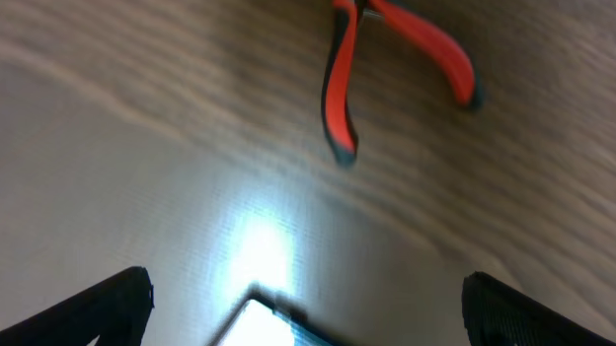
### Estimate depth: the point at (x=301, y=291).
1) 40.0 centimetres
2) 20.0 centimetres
2

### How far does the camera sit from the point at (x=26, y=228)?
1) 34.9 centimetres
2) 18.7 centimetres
2

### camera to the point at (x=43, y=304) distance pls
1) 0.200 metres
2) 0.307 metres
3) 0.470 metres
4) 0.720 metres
1

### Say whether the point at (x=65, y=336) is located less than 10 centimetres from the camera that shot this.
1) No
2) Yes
2

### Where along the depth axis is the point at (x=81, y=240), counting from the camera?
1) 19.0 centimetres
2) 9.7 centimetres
1

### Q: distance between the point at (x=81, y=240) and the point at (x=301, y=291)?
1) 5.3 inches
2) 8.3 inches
1

